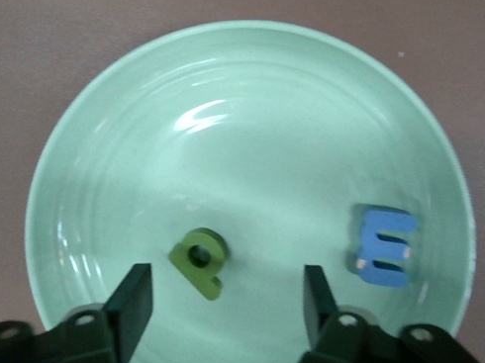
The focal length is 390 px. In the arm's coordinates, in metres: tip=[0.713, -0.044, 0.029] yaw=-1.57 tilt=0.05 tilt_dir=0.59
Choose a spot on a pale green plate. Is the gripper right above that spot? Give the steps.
Pale green plate: pixel (128, 106)
Going straight down, the gripper lands at: (231, 272)
Offset right in the image ≈ -0.045 m
Offset up in the image ≈ 0.083 m
Image right, in the arm's axes = (cos(yaw), sin(yaw)) = (cos(-1.57), sin(-1.57)) = (0.001, -1.000)
Image up, in the arm's axes = (-sin(yaw), cos(yaw)) = (1.000, 0.001)
Move = offset right · image right + offset up · image up = -0.045 · (0.001, -1.000) + 0.083 · (1.000, 0.001) = (0.083, 0.045) m
Goal = tip + move = (0.713, -0.044) + (0.083, 0.045) = (0.796, 0.001) m
Length of the move = √(0.083² + 0.045²) = 0.094 m
Lined up (within 0.02 m)? 0.094 ≥ 0.02, so no
